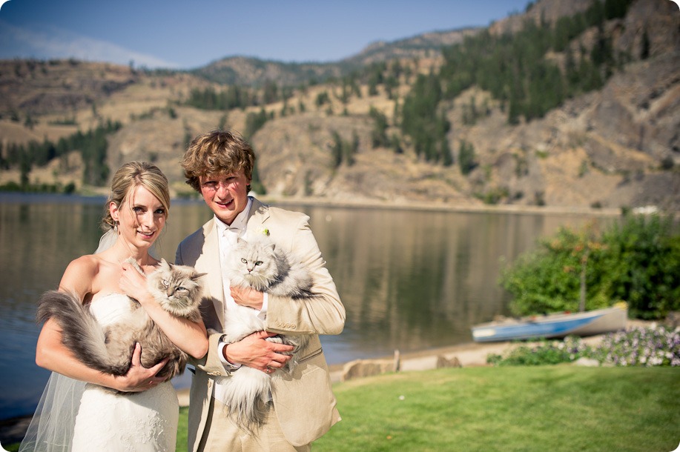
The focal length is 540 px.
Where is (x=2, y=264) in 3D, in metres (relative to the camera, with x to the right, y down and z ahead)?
(-19.12, 2.16, 30.83)

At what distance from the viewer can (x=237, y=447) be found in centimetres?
321

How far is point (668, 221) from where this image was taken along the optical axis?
18.7 m

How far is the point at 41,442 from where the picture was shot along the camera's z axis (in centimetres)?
354

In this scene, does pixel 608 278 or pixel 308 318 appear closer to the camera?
pixel 308 318

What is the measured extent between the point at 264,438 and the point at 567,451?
14.3 feet

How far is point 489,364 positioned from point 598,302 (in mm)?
6875

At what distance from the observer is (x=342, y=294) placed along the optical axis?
27.6 m

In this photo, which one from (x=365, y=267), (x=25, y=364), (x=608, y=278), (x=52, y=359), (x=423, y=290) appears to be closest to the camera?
(x=52, y=359)

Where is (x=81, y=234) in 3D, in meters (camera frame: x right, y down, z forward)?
(-21.64, 0.72, 45.62)

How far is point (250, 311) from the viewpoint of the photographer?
10.1 feet

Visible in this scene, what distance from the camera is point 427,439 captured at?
6.73 metres

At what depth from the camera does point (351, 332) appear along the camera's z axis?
69.6 feet

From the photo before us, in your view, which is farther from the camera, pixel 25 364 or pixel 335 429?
pixel 25 364

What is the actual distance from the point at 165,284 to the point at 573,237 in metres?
17.9

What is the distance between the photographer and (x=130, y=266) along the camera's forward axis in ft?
10.1

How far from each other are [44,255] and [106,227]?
35.4 metres

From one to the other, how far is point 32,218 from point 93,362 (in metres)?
65.1

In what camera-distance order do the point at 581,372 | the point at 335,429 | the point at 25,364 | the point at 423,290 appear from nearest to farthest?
the point at 335,429, the point at 581,372, the point at 25,364, the point at 423,290

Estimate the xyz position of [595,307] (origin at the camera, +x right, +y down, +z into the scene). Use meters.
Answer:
(8.58, 2.72, 18.25)

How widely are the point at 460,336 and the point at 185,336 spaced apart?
19553 millimetres

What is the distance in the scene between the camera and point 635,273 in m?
18.1

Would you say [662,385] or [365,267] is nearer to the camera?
[662,385]
